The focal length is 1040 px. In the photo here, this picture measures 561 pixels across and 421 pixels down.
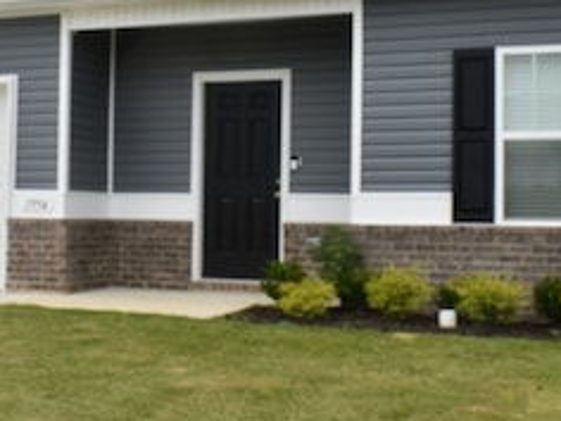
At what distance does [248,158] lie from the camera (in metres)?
11.3

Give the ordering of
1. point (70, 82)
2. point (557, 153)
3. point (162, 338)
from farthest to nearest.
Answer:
point (70, 82), point (557, 153), point (162, 338)

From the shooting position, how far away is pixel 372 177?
31.5ft

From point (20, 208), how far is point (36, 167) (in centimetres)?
47

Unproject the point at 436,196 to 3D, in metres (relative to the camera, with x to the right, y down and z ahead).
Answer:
(1.39, -0.13, 9.40)

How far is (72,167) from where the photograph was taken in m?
10.9

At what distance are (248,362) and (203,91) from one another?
17.0ft

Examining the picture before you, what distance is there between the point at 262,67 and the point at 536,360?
17.1 feet

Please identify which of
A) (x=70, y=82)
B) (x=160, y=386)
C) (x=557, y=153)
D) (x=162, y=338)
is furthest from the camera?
(x=70, y=82)

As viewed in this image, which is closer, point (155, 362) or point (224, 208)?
point (155, 362)

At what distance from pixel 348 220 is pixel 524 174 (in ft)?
6.76

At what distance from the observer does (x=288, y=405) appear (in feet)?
18.4

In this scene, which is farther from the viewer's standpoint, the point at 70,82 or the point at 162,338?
the point at 70,82

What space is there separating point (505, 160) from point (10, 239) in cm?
517

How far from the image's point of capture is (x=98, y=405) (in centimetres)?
548

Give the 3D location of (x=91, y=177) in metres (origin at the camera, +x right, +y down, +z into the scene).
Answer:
(-2.08, -0.37, 11.30)

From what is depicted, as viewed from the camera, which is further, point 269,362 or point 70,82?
point 70,82

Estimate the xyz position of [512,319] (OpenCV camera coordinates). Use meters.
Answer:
(1.92, 0.91, 8.78)

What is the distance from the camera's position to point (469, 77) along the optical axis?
30.6ft

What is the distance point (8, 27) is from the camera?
11095mm

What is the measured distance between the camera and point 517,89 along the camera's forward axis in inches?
364

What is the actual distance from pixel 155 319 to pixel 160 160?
327 cm

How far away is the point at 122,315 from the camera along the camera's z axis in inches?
348
